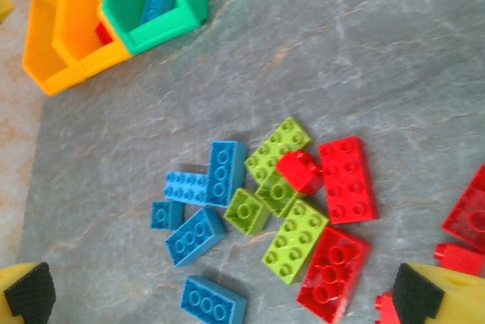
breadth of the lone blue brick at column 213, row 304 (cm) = 3.7
